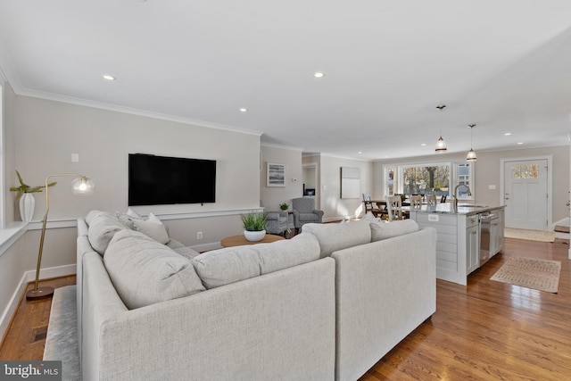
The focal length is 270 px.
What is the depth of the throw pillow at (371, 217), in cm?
219.1
